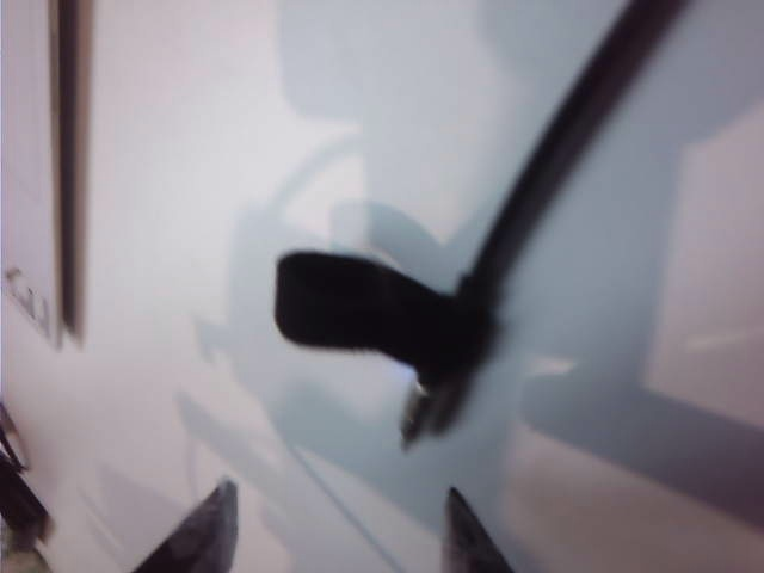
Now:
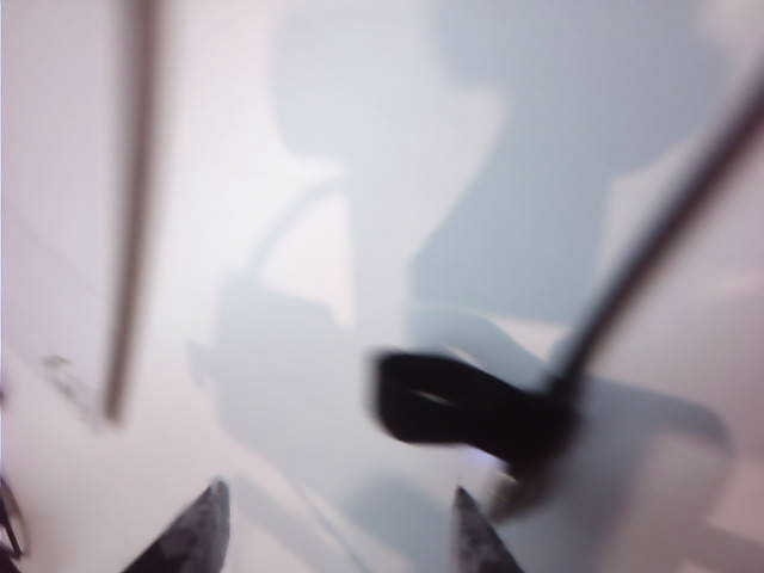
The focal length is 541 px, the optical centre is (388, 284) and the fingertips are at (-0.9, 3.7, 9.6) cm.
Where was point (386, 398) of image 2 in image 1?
[281, 300]
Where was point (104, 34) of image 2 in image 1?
out of view
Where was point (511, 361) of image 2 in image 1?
[435, 264]
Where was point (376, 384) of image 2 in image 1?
[276, 286]
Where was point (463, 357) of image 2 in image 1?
[386, 261]
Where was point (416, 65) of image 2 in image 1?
out of view
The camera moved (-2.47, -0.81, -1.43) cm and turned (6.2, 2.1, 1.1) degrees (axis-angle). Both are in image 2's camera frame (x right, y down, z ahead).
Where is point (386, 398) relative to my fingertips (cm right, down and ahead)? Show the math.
Same point in image 1: (281, 300)
Lens distortion: small
Without the rotation = (281, 300) rotated by (-6.2, -2.1, -1.1) degrees = (260, 362)
Disparity in x = 260 - 386 = -126 px
Pixels from centre = 260 - 388 = -128 px
Depth = (focal length × move right - pixels from centre × move ahead) / disparity = (541 × (-2.47) - (-128) × (-1.43)) / (-126) = (-1336.27 - 183.04) / (-126) = -1519.31 / (-126) = 12.1 cm
Right of the camera = (x - centre x) × depth / focal length = (386 - 388) × 12.1 / 541 = 0.0 cm
Down from the camera = (y - centre y) × depth / focal length = (398 - 284) × 12.1 / 541 = 2.5 cm
Offset = (right, down, depth) - fingertips = (0.0, 2.5, 12.1) - (-0.9, 3.7, 9.6) = (0.9, -1.2, 2.5) cm
Between the fingers? no
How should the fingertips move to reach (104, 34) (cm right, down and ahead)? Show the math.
Same point in image 1: out of view, so can't triangulate
Depth by eye ≈ 14.0 cm
Right of the camera = (x - centre x) × depth / focal length = (104 - 388) × 14.0 / 541 = -7.3 cm
Down from the camera = (y - centre y) × depth / focal length = (34 - 284) × 14.0 / 541 = -6.5 cm
Offset = (right, down, depth) - fingertips = (-7.3, -6.5, 14.0) - (-0.9, 3.7, 9.6) = (-6.4, -10.2, 4.4) cm
Between the fingers? no
